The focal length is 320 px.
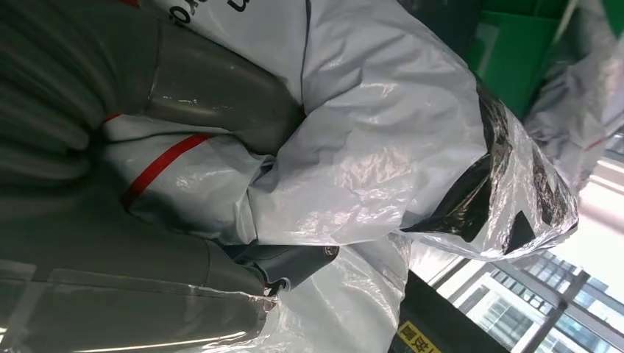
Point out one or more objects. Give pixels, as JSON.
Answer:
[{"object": "bag", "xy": [383, 146]}]

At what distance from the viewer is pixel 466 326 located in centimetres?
33.6

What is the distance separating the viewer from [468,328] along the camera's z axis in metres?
0.334
